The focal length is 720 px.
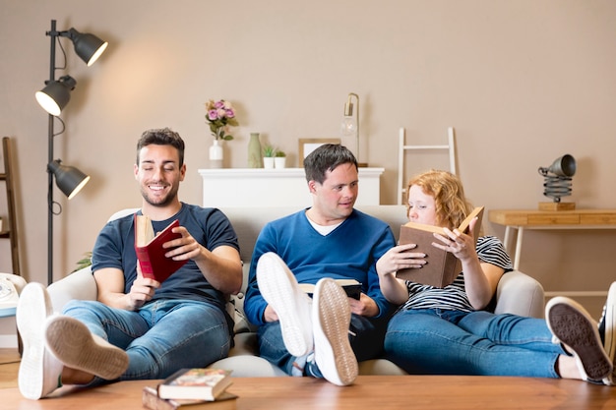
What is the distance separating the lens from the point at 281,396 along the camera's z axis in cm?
178

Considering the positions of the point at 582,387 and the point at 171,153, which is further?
the point at 171,153

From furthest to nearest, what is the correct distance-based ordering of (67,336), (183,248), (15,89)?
(15,89) > (183,248) > (67,336)

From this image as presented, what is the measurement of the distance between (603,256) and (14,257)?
12.5ft

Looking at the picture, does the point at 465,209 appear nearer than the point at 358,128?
Yes

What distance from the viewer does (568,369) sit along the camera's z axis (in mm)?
1880

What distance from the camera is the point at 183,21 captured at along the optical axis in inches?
183

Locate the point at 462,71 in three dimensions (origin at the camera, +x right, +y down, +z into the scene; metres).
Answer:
(1.01, -0.87, 4.68)

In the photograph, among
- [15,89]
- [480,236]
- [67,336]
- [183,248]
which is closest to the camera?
[67,336]

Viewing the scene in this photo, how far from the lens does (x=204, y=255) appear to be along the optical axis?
2.29 m

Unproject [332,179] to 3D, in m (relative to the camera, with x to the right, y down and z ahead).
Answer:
(0.08, -0.09, 2.51)

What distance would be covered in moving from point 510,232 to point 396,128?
1016mm

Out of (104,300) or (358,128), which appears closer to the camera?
(104,300)

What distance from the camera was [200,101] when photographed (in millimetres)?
4656

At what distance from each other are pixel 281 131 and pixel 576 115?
193 cm

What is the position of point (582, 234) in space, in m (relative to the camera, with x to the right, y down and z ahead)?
(1.81, 0.20, 4.77)

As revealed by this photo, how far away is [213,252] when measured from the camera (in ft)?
8.30

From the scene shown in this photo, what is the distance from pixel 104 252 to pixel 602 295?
129 inches

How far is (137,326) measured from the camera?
228cm

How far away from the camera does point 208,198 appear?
14.6 feet

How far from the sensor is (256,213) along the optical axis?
9.33ft

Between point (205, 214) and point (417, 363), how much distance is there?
94cm

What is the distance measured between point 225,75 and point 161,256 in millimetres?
2666
